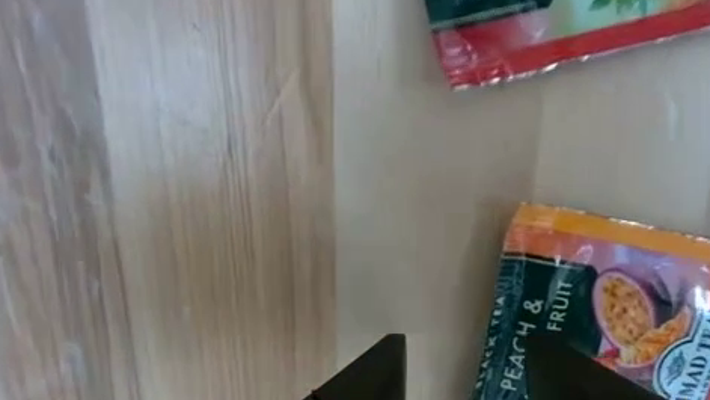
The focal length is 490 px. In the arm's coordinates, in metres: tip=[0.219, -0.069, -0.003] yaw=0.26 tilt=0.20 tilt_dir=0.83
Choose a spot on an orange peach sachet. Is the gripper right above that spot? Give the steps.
Orange peach sachet: pixel (626, 322)
Spot straight below the gripper: (462, 346)
Error right in the picture ≈ 0.040 m
Error up in the picture ≈ 0.005 m
Picture right, in the arm's axes = (cos(yaw), sin(yaw)) = (cos(0.26), sin(0.26)) = (0.966, 0.257)
Picture up, in the arm's axes = (-sin(yaw), cos(yaw)) = (-0.257, 0.966)
Move = error right * picture right + error up * picture up = 0.040 * (0.966, 0.257) + 0.005 * (-0.257, 0.966) = (0.037, 0.015) m
Goal = tip + move = (0.219, -0.069) + (0.037, 0.015) = (0.256, -0.054) m
Length of the move = sqrt(0.037^2 + 0.015^2) = 0.040 m
Lined up (within 0.02 m)? 0.040 >= 0.02, so no
